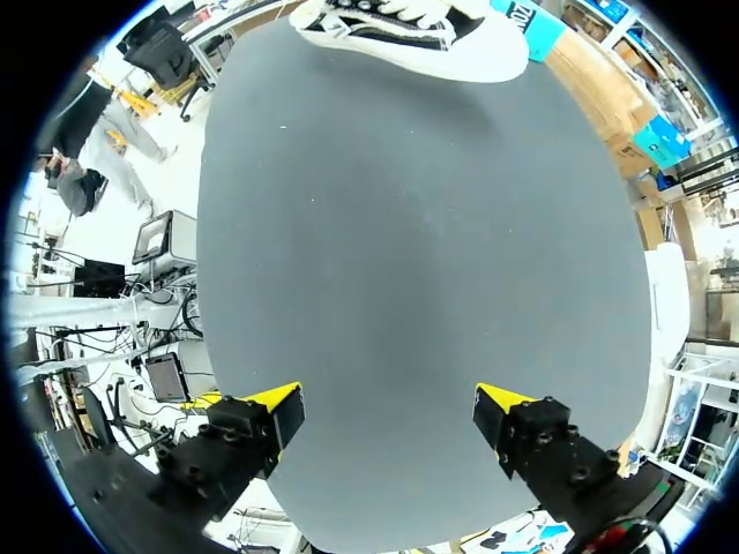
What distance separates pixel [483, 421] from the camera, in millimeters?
Estimated at 91 mm.
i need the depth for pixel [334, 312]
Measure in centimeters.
22.8 cm.
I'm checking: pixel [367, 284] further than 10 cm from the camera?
yes
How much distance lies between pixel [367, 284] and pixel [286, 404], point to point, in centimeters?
About 15.4 cm.
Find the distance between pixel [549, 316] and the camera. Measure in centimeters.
The depth is 23.2 cm.
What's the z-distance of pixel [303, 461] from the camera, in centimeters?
Close to 22.0 cm.
